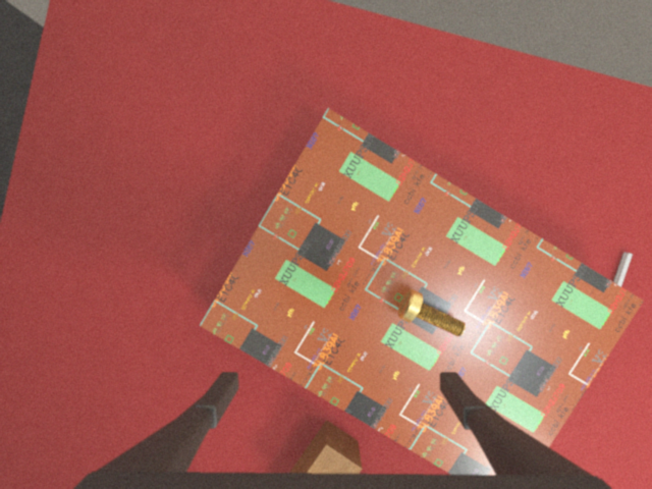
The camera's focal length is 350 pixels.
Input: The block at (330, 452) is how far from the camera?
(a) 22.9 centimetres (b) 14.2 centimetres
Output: a
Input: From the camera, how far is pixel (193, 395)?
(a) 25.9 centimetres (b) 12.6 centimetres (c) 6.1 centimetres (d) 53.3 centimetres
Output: a
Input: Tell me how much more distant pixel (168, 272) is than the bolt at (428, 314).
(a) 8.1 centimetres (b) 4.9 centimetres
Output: b
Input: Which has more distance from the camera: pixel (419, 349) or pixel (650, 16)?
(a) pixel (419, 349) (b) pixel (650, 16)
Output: b
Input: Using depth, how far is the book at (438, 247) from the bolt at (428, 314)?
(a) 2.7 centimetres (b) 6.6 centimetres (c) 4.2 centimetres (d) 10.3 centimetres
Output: c
